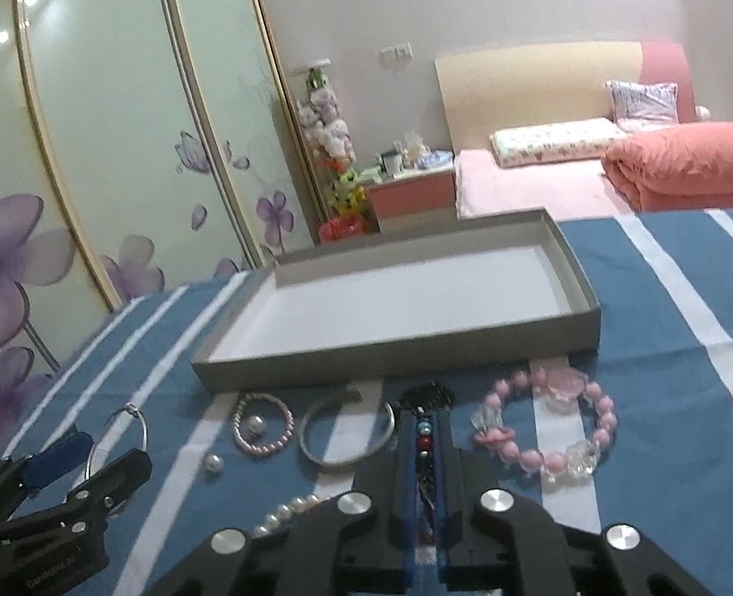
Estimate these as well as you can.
camera range gap the surface at (249, 173) over the surface at (363, 514) (m): 1.71
Euclidean the surface at (433, 69)–the surface at (363, 514) (m): 2.31
the surface at (292, 436)-the surface at (686, 84) closer to camera: surface at (292, 436)
depth to the surface at (298, 220) (m): 2.22
the surface at (433, 69) distance from lens (m): 1.95
distance from camera to the surface at (230, 420) (m): 0.30
